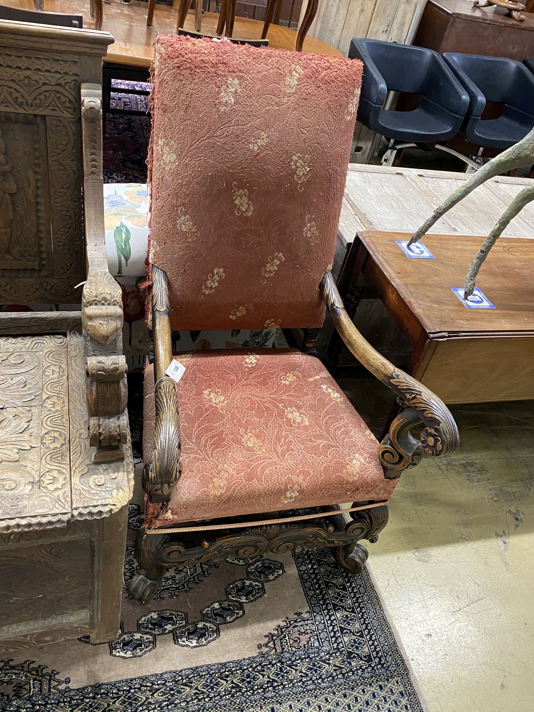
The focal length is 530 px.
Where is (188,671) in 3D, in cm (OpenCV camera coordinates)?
(-19, 74, 125)

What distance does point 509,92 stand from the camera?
141 inches

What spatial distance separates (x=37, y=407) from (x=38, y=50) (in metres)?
0.75

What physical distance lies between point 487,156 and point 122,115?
2.74 m

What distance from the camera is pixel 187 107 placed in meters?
1.12

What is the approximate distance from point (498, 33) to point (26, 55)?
3.58 metres

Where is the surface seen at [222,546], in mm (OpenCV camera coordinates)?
(-103, 435, 1216)

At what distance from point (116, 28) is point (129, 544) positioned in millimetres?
2819

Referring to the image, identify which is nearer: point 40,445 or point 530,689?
point 40,445

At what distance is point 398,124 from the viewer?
314 cm

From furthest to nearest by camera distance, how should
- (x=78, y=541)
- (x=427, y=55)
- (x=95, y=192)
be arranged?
1. (x=427, y=55)
2. (x=95, y=192)
3. (x=78, y=541)

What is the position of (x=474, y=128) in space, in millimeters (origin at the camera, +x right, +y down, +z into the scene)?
(1283, -1407, 3287)

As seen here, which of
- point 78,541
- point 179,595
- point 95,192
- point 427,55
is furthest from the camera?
point 427,55

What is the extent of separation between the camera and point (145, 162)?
2898 millimetres

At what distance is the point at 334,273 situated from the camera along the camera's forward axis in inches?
79.2

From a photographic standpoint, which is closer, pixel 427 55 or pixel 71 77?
pixel 71 77

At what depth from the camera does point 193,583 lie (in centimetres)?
142

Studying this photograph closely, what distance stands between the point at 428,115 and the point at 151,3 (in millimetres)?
1775

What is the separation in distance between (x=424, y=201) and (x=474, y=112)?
1.46 meters

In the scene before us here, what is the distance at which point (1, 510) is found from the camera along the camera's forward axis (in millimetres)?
893

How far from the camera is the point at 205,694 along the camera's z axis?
122 cm

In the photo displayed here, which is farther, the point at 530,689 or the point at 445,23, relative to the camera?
the point at 445,23

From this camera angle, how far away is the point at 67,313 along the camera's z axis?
51.5 inches
